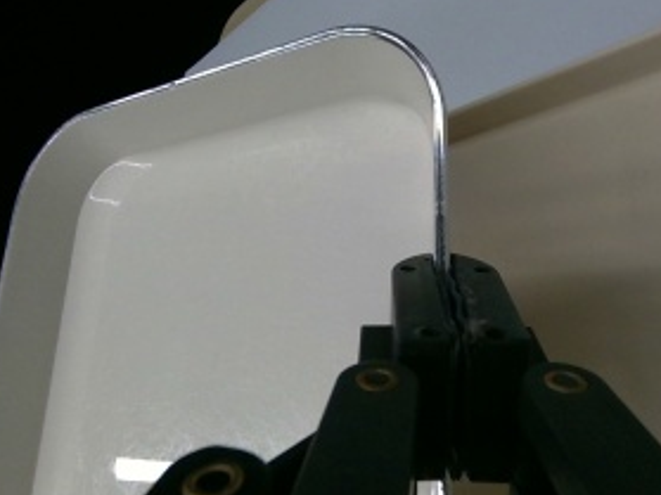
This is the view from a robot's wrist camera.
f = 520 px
Q1. More than 370 millimetres between the camera and the surface at x=366, y=110? Return a boolean.
A1. false

Q2. how far away is the surface at x=292, y=164 from the surface at x=259, y=418
A2. About 89 millimetres.

Q3. Which is closer to the camera if you compare the surface at x=403, y=358 and the surface at x=453, y=171?
A3. the surface at x=403, y=358

Q4. How far back from the lens is the surface at x=515, y=460?
A4. Its depth is about 71 millimetres.

Q5. I need to know if the surface at x=259, y=418 is closer than 100 millimetres to the camera. Return a boolean.
A5. false

Q6. Which one is farther, camera-wise: the surface at x=242, y=50 or the surface at x=292, y=164?
A6. It would be the surface at x=242, y=50.

